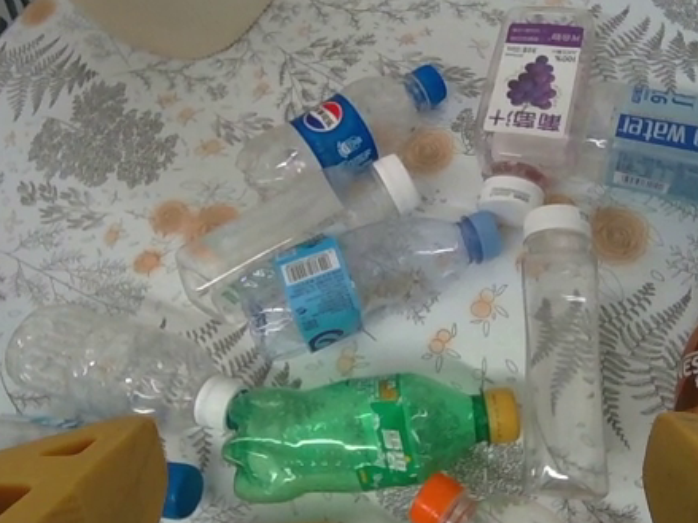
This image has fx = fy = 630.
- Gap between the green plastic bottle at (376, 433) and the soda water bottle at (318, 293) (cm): 2
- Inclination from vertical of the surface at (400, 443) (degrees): 62
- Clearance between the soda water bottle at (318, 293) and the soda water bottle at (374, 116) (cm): 5
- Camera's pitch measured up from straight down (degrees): 28
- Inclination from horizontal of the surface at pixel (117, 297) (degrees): 0
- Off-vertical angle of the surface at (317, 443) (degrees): 79
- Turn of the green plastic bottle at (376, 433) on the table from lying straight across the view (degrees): 2
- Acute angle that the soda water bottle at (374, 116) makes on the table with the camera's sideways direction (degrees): 37
